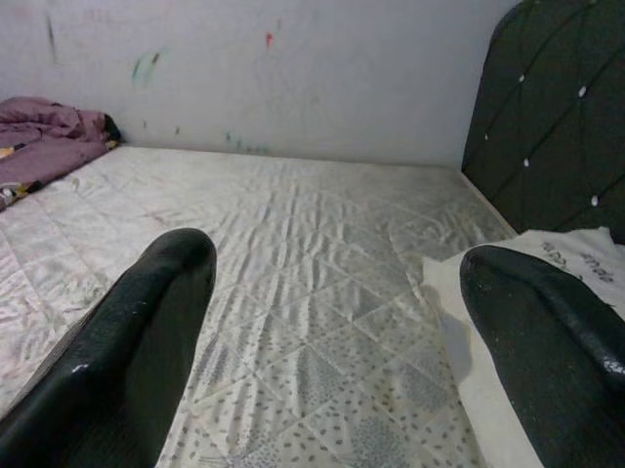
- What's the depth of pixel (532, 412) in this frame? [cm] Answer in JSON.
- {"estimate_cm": 7.5}
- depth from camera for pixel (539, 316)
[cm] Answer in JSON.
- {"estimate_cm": 7.2}
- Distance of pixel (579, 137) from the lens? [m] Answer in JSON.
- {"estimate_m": 0.768}
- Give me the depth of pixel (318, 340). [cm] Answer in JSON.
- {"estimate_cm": 61.2}
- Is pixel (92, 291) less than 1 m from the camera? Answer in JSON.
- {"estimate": true}
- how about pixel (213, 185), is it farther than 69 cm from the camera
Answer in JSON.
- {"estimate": true}
